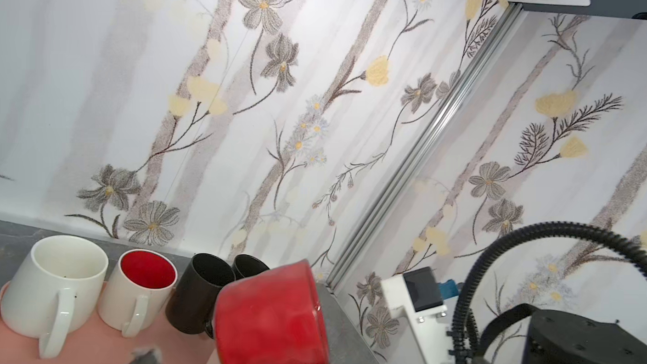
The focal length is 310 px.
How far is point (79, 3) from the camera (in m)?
0.453
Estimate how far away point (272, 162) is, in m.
0.746
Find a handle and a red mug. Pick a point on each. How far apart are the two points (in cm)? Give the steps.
Handle: at (51, 342), depth ≈ 33.2 cm
Red mug: at (271, 340), depth ≈ 25.4 cm
Offset across the image ≈ 25.2 cm
Depth offset = 33.2 - 25.4 = 7.8 cm
Total distance = √(offset across the image² + depth offset²) = √(25.2² + 7.8²) = 26.4 cm
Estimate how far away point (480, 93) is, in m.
0.885
